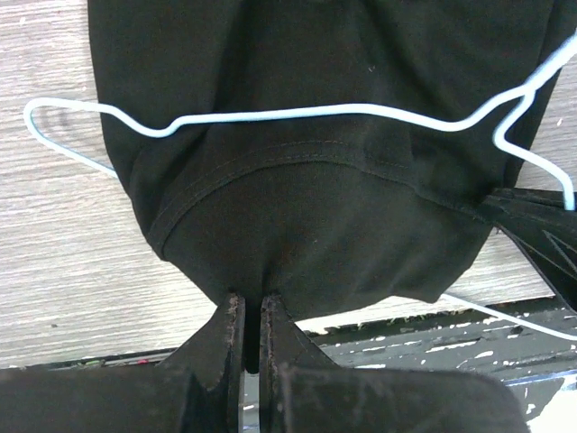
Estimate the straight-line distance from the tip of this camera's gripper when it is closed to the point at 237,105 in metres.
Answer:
0.082

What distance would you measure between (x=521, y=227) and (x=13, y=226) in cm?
30.2

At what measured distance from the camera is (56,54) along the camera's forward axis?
20.5cm

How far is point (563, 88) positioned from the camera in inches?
10.13

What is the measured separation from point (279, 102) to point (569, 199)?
0.151 m

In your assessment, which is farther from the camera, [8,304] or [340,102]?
[8,304]

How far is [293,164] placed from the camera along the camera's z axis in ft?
0.568

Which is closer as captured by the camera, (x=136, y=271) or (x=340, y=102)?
(x=340, y=102)

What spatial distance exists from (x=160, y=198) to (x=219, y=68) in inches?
2.84

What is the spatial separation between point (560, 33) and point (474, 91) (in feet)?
0.180

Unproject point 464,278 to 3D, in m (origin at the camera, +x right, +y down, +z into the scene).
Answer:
(0.127, 0.045, 0.292)

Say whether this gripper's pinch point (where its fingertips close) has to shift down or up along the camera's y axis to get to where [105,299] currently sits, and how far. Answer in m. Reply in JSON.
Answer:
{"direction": "down", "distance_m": 0.039}

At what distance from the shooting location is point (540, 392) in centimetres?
33.9

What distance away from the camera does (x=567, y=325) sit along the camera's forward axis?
1.047 ft

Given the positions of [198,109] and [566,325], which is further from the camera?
[566,325]

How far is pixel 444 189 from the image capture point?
23.2cm

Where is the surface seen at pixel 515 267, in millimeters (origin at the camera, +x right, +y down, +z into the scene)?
(166, 37, 299)

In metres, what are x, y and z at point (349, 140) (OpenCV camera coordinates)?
(0.028, -0.036, 0.185)

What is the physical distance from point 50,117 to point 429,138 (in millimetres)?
215

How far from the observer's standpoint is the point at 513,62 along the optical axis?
0.721 ft

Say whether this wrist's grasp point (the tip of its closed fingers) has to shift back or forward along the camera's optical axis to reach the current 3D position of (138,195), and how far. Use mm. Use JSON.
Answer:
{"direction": "forward", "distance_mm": 51}

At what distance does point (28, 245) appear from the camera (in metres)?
0.240

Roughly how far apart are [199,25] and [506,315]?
0.971 ft

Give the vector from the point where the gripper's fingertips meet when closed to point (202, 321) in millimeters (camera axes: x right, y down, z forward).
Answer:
(-3, 3, -67)

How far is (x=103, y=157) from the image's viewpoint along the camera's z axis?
22.5cm
